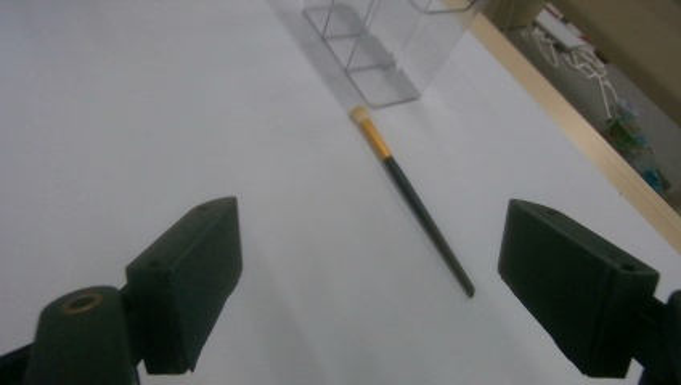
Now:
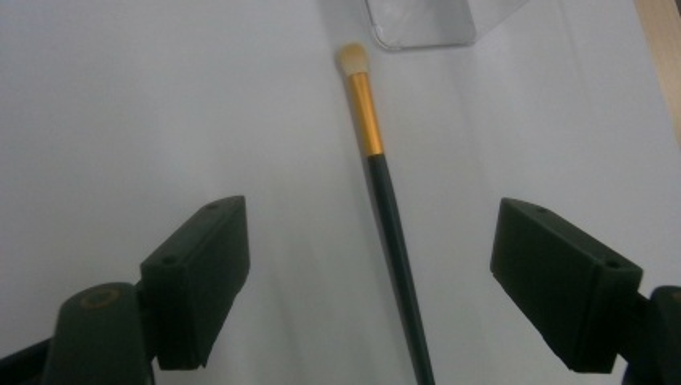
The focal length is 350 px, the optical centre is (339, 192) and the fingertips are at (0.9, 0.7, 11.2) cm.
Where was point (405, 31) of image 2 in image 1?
[380, 95]
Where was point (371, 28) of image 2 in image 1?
[363, 99]
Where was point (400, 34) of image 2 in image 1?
[379, 98]
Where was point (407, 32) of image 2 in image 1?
[381, 96]
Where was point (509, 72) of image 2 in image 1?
[445, 109]
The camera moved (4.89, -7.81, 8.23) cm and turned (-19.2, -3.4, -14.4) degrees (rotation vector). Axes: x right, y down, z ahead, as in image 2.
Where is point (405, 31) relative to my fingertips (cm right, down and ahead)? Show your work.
Same point in image 1: (380, 95)
Lens distortion: small
With the camera's turn undone = (380, 95) rotated by (19.2, 3.4, 14.4) degrees = (453, -31)
Disparity in y = -31 − 31 = -62 px
Pixels from centre = -31 − 192 = -223 px
Depth = (focal length × move down − pixels from centre × move ahead) ÷ disparity = (350 × (-7.81) − (-223) × 8.23) ÷ (-62) = (-2733.5 − (-1835.29)) ÷ (-62) = -898.21 ÷ (-62) = 14.5 cm
Right of the camera = (x − centre x) × depth ÷ focal length = (405 − 339) × 14.5 ÷ 350 = 2.7 cm
Down from the camera = (y − centre y) × depth ÷ focal length = (31 − 192) × 14.5 ÷ 350 = -6.7 cm
From the fingertips = (right, down, depth) − fingertips = (2.7, -6.7, 14.5) − (0.9, 0.7, 11.2) = (1.8, -7.4, 3.3) cm
Is that point where the fingertips would close? no
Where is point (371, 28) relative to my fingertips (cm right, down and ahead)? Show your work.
Same point in image 1: (363, 99)
Lens distortion: small
With the camera's turn undone = (363, 99) rotated by (19.2, 3.4, 14.4) degrees = (432, -31)
Disparity in x = 432 − 371 = 61 px
Pixels from centre = 432 − 339 = 93 px
Depth = (focal length × move right − pixels from centre × move ahead) ÷ disparity = (350 × 4.89 − 93 × 8.23) ÷ 61 = (1711.5 − 765.39) ÷ 61 = 946.11 ÷ 61 = 15.5 cm
Right of the camera = (x − centre x) × depth ÷ focal length = (371 − 339) × 15.5 ÷ 350 = 1.4 cm
Down from the camera = (y − centre y) × depth ÷ focal length = (28 − 192) × 15.5 ÷ 350 = -7.3 cm
From the fingertips = (right, down, depth) − fingertips = (1.4, -7.3, 15.5) − (0.9, 0.7, 11.2) = (0.5, -8.0, 4.3) cm
Is that point where the fingertips would close? no
